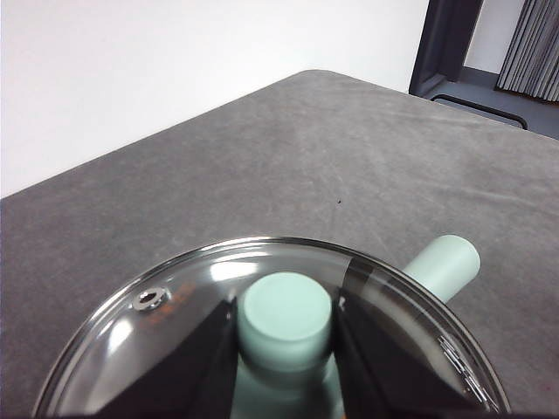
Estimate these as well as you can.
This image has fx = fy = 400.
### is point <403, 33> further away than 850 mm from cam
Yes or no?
Yes

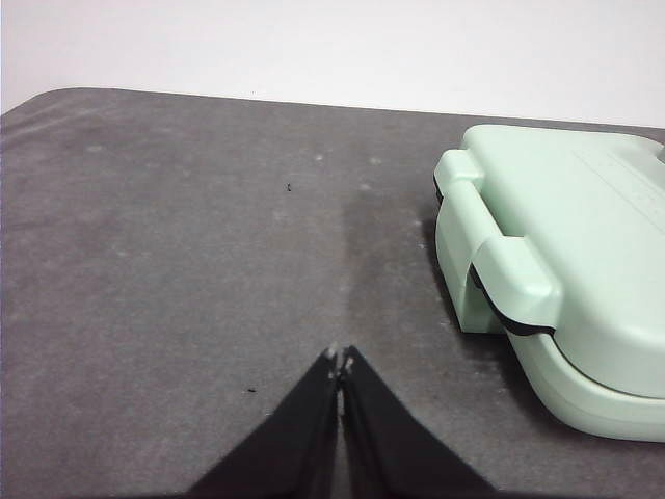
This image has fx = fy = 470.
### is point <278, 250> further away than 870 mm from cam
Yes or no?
No

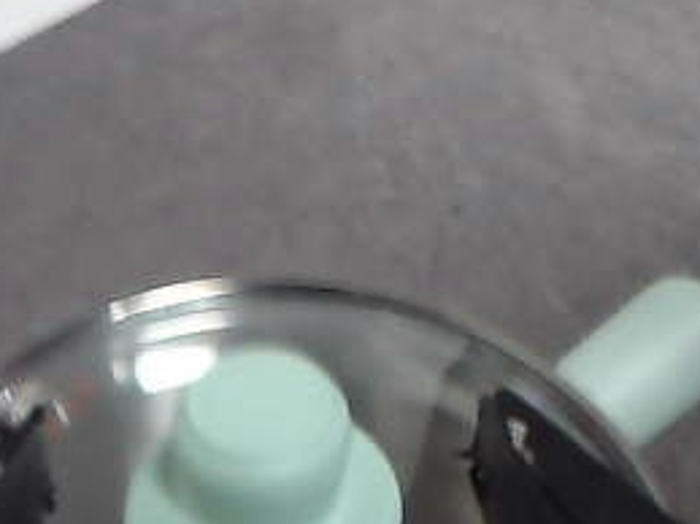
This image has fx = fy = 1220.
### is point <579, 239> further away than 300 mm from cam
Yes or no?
Yes

